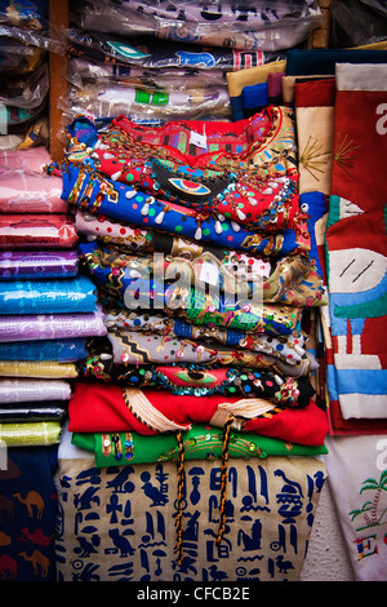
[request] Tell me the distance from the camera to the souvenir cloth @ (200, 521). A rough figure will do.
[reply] 96 centimetres
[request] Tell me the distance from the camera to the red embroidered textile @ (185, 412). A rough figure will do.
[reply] 92 centimetres
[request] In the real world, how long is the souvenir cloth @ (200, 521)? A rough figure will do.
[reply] 35 centimetres
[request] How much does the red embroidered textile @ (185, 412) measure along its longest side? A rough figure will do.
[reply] 34 centimetres
